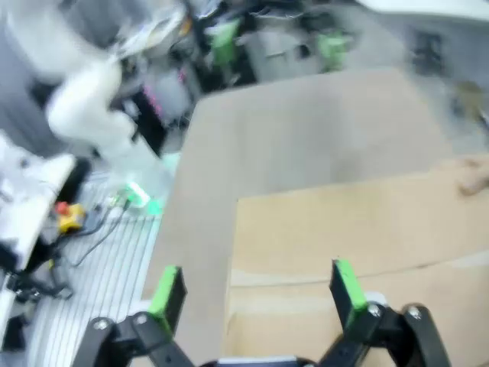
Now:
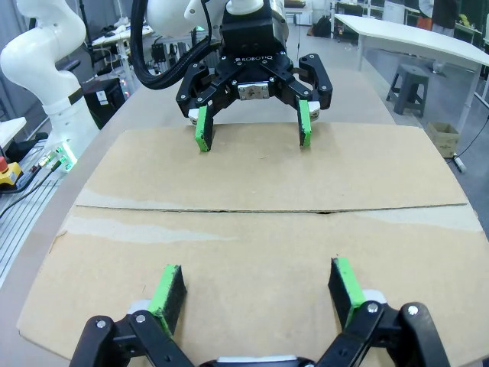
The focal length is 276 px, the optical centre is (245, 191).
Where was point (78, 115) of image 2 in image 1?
[139, 152]
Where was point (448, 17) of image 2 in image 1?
out of view
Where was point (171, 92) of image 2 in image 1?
[230, 116]
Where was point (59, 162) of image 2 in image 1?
[128, 200]
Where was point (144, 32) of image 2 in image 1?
[160, 36]
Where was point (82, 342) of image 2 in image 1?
on the gripper
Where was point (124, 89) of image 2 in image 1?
[150, 94]
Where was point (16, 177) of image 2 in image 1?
[82, 219]
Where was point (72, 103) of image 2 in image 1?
[133, 143]
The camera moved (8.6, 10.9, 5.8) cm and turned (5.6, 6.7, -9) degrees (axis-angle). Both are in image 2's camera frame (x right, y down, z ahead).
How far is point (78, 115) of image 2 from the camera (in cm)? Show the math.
Match in image 1: (139, 152)
Lens distortion: too large to triangulate
Depth ≈ 58.2 cm
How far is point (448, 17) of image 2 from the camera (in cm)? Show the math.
Match in image 1: out of view, so can't triangulate
Depth ≈ 260.5 cm
